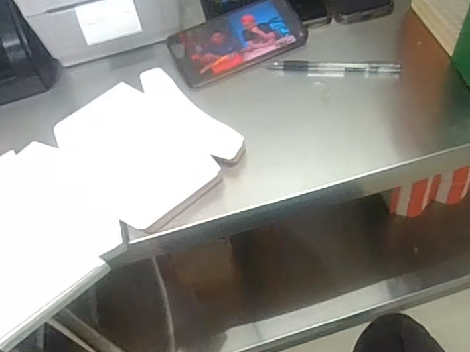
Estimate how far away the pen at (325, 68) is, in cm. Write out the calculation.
Edge pixels: (266, 66), (401, 69)
Real span across the line of sight ~ 15.9 cm
Span in pixels = sqrt((401 - 266)**2 + (69 - 66)**2) = 135 px
Focal length ~ 470 px
Distance = focal length * real span / span in pixels = 470 * 15.9 / 135 = 55.4 cm
